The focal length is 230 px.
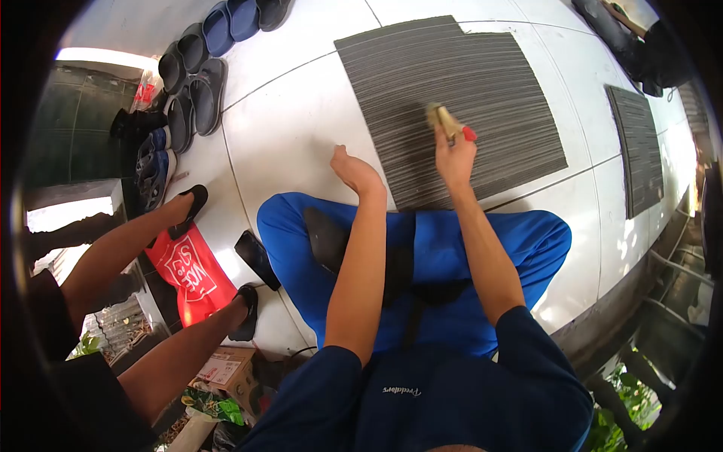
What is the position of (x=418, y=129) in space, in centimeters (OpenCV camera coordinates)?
(10.3, -20.4, 47.3)

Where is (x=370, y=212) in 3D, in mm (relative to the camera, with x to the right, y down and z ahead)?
(-3, -14, 353)

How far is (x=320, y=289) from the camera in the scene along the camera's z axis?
1.345 ft

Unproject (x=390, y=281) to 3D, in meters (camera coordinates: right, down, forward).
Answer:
(0.036, 0.115, 0.433)

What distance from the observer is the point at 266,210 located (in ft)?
1.308

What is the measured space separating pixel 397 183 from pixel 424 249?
15.9 centimetres

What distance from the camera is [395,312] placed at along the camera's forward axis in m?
0.421

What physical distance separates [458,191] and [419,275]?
16.9 cm

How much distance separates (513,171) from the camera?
475mm

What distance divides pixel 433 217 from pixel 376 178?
17.0 centimetres

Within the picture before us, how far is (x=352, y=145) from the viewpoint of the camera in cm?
49.0

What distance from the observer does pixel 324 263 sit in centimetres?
38.4

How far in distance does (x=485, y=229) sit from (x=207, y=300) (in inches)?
31.52

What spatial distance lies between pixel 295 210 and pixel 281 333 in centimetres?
42.3

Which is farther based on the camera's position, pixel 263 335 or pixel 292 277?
pixel 263 335

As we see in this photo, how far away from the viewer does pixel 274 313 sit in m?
0.581

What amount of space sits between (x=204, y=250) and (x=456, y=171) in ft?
2.291

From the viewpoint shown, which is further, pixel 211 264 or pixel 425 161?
pixel 211 264

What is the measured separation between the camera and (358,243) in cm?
34.4

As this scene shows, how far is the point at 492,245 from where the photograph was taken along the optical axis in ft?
1.148

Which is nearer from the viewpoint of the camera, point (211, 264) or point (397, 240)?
point (397, 240)
